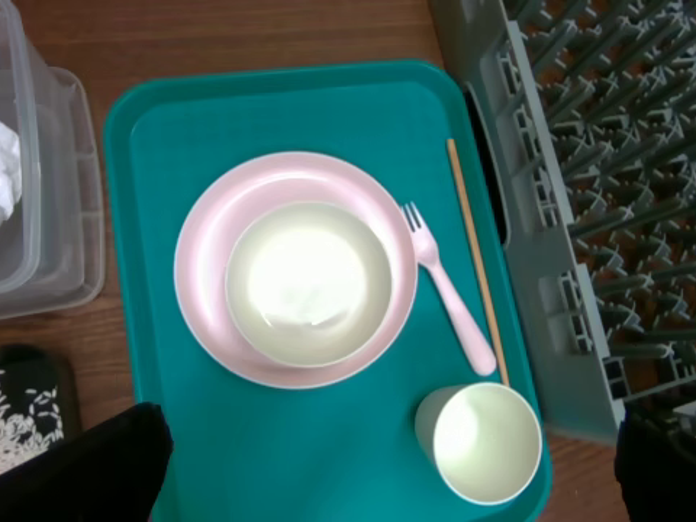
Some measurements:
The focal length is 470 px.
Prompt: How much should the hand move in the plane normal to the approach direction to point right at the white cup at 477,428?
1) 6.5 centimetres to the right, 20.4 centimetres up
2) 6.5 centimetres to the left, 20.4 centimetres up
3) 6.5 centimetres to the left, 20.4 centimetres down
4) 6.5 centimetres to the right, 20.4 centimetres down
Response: 4) 6.5 centimetres to the right, 20.4 centimetres down

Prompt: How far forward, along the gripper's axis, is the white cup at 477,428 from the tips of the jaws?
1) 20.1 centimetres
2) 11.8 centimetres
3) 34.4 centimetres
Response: 1) 20.1 centimetres

